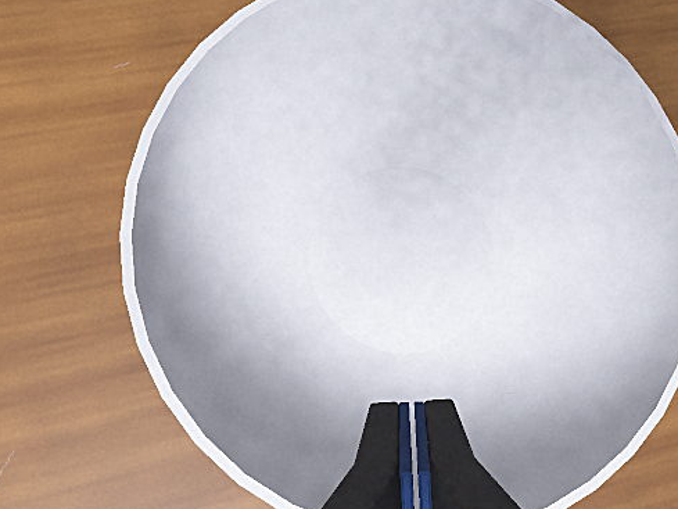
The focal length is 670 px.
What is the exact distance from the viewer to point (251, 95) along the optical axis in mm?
226

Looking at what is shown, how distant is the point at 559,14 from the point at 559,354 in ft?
0.380

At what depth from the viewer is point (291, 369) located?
0.232 meters

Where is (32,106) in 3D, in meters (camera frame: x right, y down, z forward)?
(-0.109, -0.053, 0.251)

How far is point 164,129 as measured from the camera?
0.654 feet

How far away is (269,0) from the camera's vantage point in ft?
0.666

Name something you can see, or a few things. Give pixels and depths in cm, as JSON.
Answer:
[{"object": "bowl", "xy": [412, 235], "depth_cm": 25.0}]

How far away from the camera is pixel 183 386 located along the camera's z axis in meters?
0.194

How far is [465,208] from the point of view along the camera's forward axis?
25.3 cm

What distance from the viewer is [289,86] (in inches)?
9.19

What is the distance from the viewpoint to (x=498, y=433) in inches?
8.79

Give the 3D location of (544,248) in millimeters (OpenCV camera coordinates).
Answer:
(78, -2, 247)
